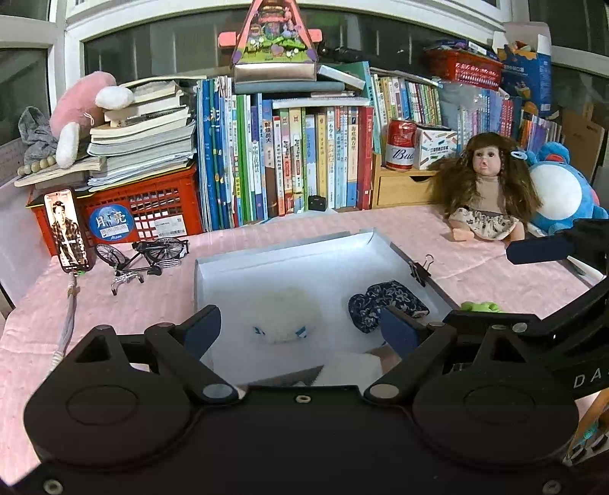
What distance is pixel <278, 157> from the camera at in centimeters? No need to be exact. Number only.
55
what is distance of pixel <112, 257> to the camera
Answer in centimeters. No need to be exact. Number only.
41
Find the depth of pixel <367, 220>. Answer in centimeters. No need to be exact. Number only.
58
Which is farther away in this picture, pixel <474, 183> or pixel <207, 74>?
pixel <207, 74>
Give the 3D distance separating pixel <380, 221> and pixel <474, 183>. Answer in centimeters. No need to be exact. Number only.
22
